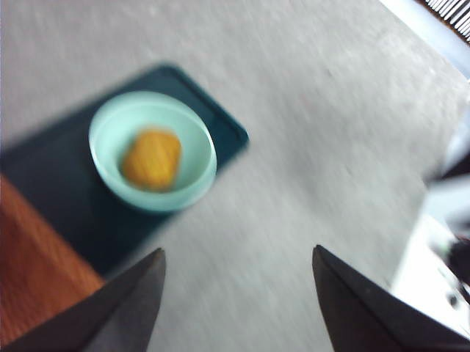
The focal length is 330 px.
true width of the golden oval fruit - 6 centimeters
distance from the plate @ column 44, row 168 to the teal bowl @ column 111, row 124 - 8 centimeters
